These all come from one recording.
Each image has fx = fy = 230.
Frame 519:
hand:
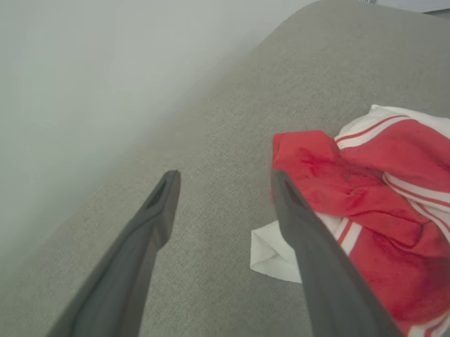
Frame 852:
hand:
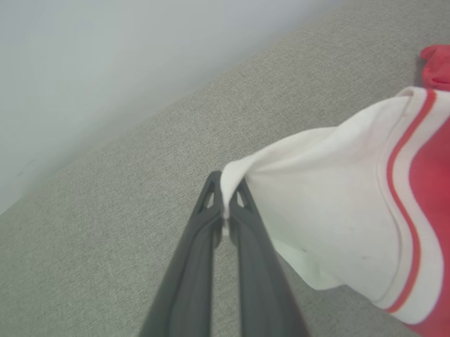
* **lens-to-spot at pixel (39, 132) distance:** 17 inches
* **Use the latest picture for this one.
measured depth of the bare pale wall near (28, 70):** 14 inches
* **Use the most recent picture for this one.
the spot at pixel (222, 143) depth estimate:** 10 inches
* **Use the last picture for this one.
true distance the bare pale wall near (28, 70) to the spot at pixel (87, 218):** 11 inches
